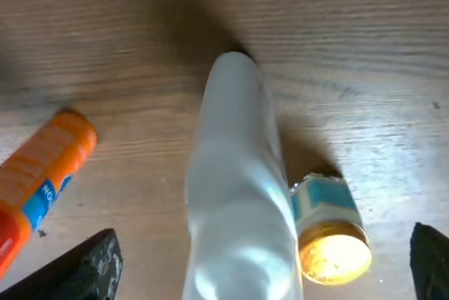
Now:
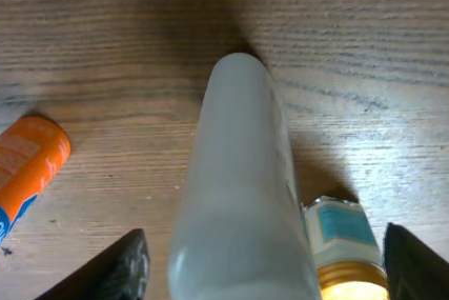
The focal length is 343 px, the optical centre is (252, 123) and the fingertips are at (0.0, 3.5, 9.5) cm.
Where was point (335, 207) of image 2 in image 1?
[322, 181]
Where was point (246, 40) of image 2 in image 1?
[238, 41]
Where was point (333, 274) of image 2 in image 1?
[318, 231]
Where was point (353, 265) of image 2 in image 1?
[335, 224]
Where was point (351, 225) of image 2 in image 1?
[335, 194]
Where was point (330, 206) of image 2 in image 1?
[318, 181]
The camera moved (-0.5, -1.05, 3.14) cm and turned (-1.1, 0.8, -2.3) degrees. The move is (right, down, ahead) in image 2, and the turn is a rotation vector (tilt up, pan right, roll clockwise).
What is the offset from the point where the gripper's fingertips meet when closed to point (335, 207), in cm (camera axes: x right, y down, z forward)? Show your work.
Match in image 1: (322, 181)
Lens distortion: small
With the camera's turn undone = (322, 181) rotated by (1.1, -0.8, 2.3) degrees = (315, 177)
Parallax in y = 177 − 207 = -30 px
Pixels from centre = 177 − 123 = 54 px
Depth = (focal length × move down − pixels from centre × move ahead) / parallax = (343 × (-1.05) − 54 × 3.14) / (-30) = (-360.15 − 169.56) / (-30) = -529.71 / (-30) = 17.7 cm
Right of the camera = (x − centre x) × depth / focal length = (335 − 252) × 17.7 / 343 = 4.3 cm
Down from the camera = (y − centre y) × depth / focal length = (207 − 123) × 17.7 / 343 = 4.3 cm
From the fingertips = (right, down, depth) − fingertips = (4.3, 4.3, 17.7) − (0.0, 3.5, 9.5) = (4.3, 0.8, 8.2) cm
Would closing now pinch that exact spot? no
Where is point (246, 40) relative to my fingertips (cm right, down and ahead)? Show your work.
Match in image 1: (238, 41)
Lens distortion: small
With the camera's turn undone = (238, 41) rotated by (1.1, -0.8, 2.3) degrees = (237, 33)
Parallax in x = 237 − 246 = -9 px, too small to triangulate
Depth by eye ≈ 14.0 cm
Right of the camera = (x − centre x) × depth / focal length = (246 − 252) × 14.0 / 343 = -0.2 cm
Down from the camera = (y − centre y) × depth / focal length = (40 − 123) × 14.0 / 343 = -3.4 cm
From the fingertips = (right, down, depth) − fingertips = (-0.2, -3.4, 14.0) − (0.0, 3.5, 9.5) = (-0.2, -6.9, 4.5) cm
Would closing now pinch that exact spot? no
